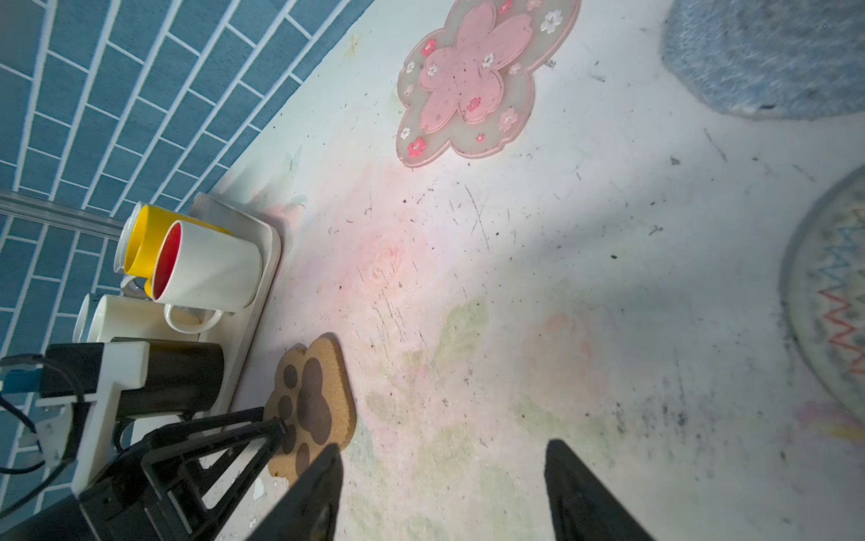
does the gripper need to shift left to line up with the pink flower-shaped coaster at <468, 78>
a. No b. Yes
a
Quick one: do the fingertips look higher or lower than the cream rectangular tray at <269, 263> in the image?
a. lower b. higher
a
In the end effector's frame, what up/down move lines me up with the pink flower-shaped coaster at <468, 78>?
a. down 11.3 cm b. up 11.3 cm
b
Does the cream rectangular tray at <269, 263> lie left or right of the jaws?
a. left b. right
a
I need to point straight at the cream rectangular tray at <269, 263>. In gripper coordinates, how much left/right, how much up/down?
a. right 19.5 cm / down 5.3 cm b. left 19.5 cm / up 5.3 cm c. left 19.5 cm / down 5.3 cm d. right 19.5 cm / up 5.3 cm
c
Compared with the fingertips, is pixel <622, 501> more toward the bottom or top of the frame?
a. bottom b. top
a
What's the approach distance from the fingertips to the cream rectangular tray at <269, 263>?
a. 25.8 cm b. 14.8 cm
a
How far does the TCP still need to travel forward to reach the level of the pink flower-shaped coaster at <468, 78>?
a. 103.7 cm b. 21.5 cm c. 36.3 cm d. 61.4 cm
b
